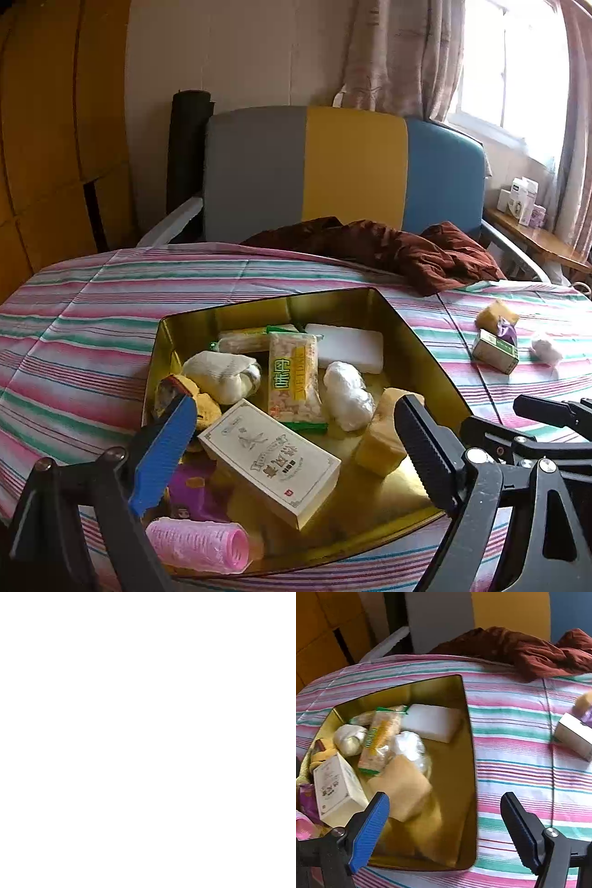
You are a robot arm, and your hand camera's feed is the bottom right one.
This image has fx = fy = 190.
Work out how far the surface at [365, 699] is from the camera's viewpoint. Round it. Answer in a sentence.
From the viewpoint of this photo, the surface at [365, 699] is 34 cm away.
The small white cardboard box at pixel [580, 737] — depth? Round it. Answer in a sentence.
The distance from the camera to the small white cardboard box at pixel [580, 737] is 20 cm.
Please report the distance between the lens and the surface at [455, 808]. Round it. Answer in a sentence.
Looking through the camera, the surface at [455, 808] is about 21 cm away.
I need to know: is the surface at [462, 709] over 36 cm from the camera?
no
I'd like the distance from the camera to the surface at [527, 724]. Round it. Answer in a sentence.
Along the camera's viewing axis, the surface at [527, 724] is 27 cm out.
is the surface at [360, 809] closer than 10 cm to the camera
no
